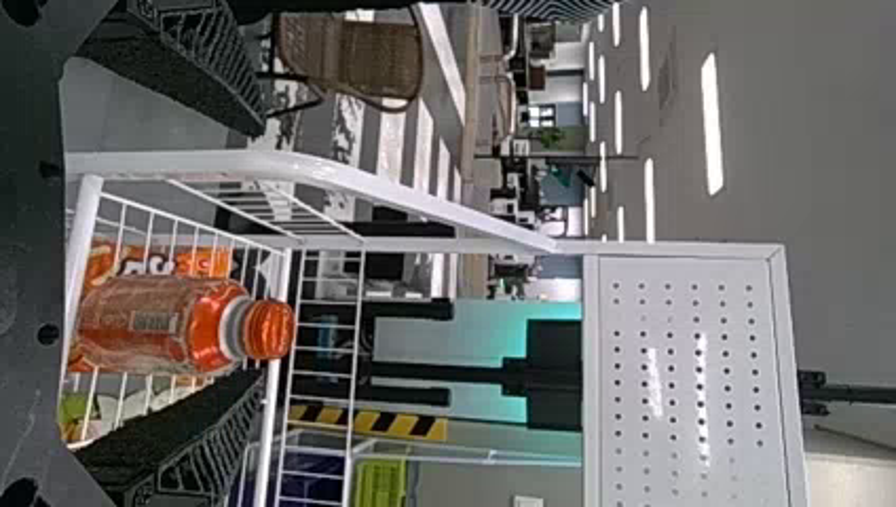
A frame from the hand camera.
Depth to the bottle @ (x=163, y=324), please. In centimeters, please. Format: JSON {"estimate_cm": 27.4}
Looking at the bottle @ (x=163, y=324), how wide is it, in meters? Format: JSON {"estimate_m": 0.060}
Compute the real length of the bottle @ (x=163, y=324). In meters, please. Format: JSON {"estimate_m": 0.133}
